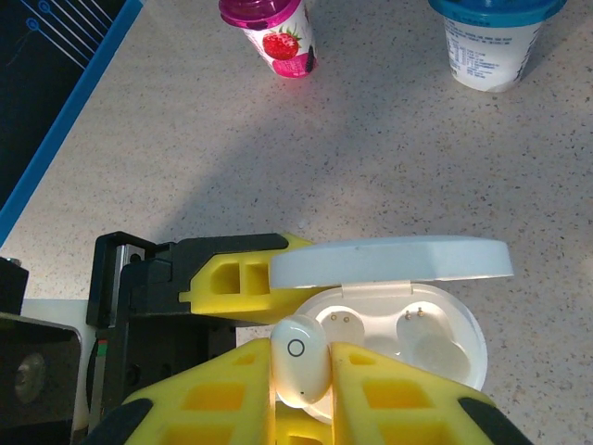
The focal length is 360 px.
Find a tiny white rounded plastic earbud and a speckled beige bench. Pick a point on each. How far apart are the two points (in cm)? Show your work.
Tiny white rounded plastic earbud: pixel (298, 362), depth ≈ 8.4 cm
Speckled beige bench: pixel (417, 158), depth ≈ 34.8 cm
Gap in the image plane ≈ 15.0 cm
Depth gap = 34.8 − 8.4 = 26.4 cm
Total distance = √(gap in the image plane² + depth gap²) = √(15.0² + 26.4²) = 30.4 cm
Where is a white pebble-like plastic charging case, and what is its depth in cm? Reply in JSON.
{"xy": [468, 338], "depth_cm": 10.1}
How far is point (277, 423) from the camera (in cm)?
10.5
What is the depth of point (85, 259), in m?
0.46
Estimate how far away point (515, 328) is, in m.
0.27
